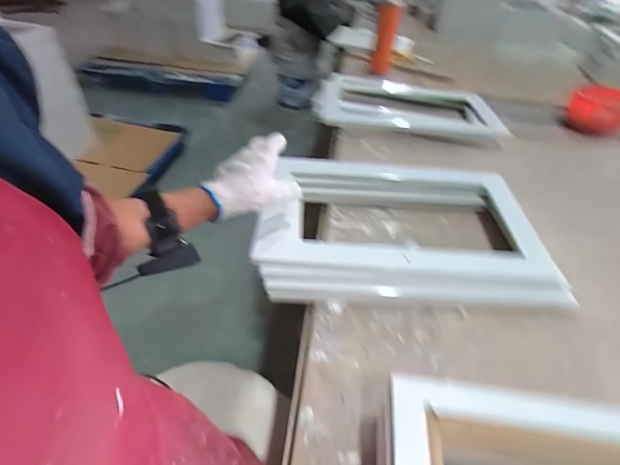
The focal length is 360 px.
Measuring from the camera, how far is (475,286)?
49.4cm

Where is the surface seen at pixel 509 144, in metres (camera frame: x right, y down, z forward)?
(0.421, -0.187, 0.769)

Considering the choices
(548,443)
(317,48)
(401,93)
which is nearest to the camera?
(548,443)

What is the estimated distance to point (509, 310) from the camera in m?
0.508

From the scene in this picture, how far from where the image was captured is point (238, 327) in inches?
58.23

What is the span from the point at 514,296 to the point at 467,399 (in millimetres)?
223

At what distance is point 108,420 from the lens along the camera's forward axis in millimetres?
167

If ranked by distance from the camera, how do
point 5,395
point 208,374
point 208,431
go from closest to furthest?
point 5,395, point 208,431, point 208,374

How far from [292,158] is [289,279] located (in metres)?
0.265

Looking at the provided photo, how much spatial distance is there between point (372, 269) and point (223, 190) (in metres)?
0.220

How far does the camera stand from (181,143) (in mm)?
2084

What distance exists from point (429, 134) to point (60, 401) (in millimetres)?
852

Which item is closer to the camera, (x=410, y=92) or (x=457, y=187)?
(x=457, y=187)

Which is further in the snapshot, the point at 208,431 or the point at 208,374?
the point at 208,374

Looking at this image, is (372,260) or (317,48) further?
(317,48)

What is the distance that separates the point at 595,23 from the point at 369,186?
1537 mm

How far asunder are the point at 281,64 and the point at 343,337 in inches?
95.18

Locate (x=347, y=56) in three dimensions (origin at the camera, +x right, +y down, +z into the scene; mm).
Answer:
(139, -647, 1341)

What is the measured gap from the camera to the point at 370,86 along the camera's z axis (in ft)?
3.306

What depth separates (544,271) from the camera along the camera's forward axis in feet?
1.677

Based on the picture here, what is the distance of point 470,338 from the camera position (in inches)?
18.39

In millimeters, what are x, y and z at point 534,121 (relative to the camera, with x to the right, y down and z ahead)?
(645, -318, 1045)

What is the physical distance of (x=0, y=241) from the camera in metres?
0.148
